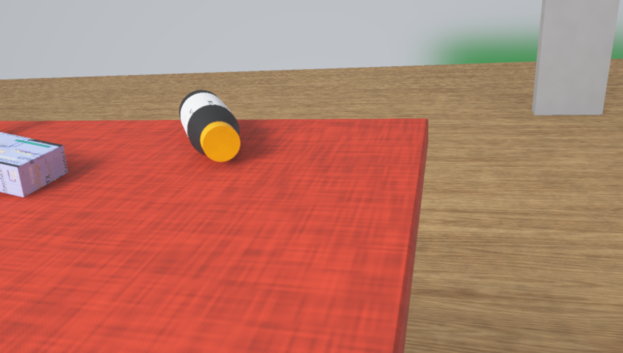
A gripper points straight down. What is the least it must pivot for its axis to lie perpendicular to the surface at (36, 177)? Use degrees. 81
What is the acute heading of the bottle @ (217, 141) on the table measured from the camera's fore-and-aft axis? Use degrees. 18
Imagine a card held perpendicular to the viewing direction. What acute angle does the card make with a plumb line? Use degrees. 23
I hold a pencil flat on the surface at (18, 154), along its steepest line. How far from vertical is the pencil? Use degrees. 81
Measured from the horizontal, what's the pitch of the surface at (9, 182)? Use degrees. 90
